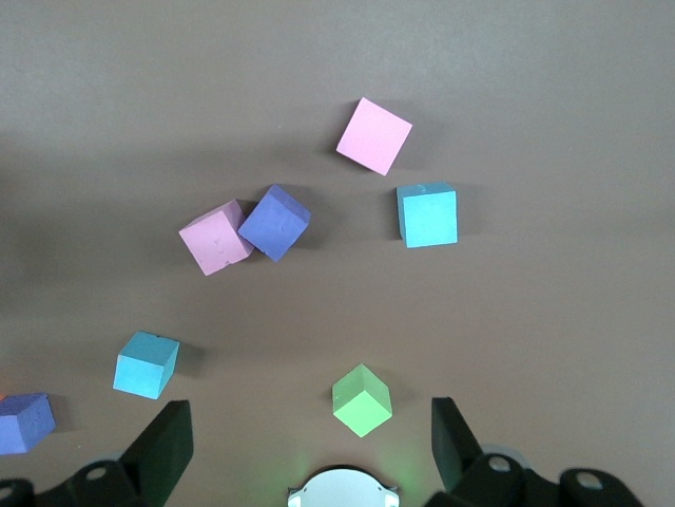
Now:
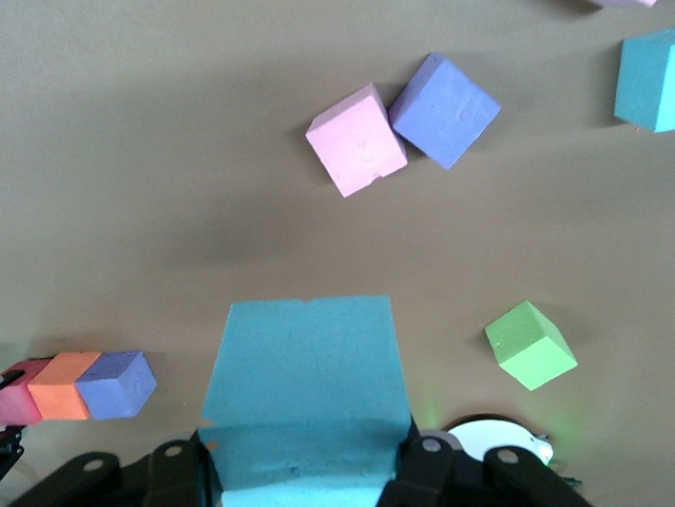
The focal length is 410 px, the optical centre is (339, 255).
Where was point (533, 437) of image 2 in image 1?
[381, 487]
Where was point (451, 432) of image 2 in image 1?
[312, 480]
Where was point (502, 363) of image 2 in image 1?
[335, 412]
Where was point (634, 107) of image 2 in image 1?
[402, 229]
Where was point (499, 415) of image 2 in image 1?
[354, 466]
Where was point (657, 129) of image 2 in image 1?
[409, 245]
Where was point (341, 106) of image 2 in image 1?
[209, 213]
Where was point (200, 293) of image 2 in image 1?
[103, 344]
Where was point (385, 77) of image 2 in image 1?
[244, 196]
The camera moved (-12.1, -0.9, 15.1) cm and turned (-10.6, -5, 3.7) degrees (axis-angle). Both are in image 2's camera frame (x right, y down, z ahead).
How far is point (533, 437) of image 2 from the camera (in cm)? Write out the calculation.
Same point in image 1: (381, 487)
Lens distortion: small
Corrected for the turn = (381, 487) rotated by (10.6, 5, -3.7) degrees = (424, 394)
Disparity in x = 424 - 533 = -109 px
Pixels from centre = 424 - 339 = 85 px
Depth = (focal length * move right - pixels from centre * move ahead) / disparity = (410 * (-12.1) - 85 * 15.1) / (-109) = (-4961 - 1283.5) / (-109) = -6244.5 / (-109) = 57.3 cm
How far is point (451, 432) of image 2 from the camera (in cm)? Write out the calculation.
Same point in image 1: (312, 480)
Lens distortion: small
Corrected for the turn = (312, 480) rotated by (10.6, 5, -3.7) degrees = (360, 389)
Disparity in x = 360 - 451 = -91 px
Pixels from centre = 360 - 339 = 21 px
Depth = (focal length * move right - pixels from centre * move ahead) / disparity = (410 * (-12.1) - 21 * 15.1) / (-91) = (-4961 - 317.1) / (-91) = -5278.1 / (-91) = 58.0 cm
